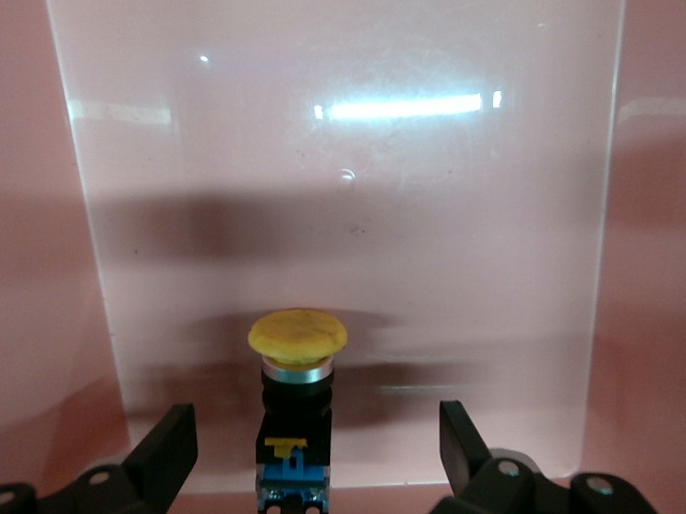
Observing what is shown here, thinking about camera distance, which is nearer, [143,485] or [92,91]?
[143,485]

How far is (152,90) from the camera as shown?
0.529ft

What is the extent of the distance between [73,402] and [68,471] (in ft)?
0.089

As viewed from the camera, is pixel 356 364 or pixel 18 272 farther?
pixel 356 364

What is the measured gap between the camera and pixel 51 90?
15.9 cm

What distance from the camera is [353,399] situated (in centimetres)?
19.1

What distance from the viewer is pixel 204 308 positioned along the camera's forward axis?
0.598 ft

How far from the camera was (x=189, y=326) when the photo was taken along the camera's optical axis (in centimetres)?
18.4

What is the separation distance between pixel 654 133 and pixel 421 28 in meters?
0.090

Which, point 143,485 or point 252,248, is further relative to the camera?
point 252,248

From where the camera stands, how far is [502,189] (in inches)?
6.62

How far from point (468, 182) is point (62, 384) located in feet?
0.595

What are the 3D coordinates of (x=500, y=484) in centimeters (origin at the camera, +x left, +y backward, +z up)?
(-3.7, -9.8, -5.4)

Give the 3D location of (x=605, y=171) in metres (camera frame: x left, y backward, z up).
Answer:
(-0.104, -0.165, 0.035)

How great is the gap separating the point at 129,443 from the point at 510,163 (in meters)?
0.216

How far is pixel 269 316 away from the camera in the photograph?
175 mm

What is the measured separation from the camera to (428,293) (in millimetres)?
179

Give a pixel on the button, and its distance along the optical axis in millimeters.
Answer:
(296, 397), 156 millimeters
